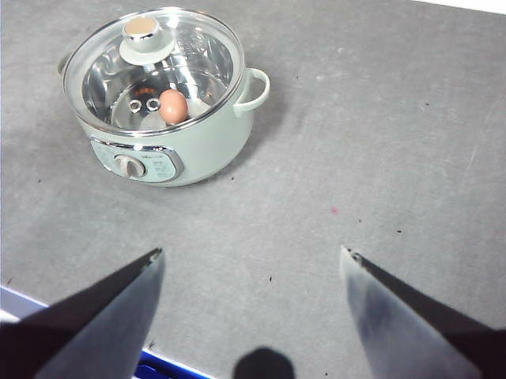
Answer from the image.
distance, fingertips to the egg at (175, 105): 417 millimetres
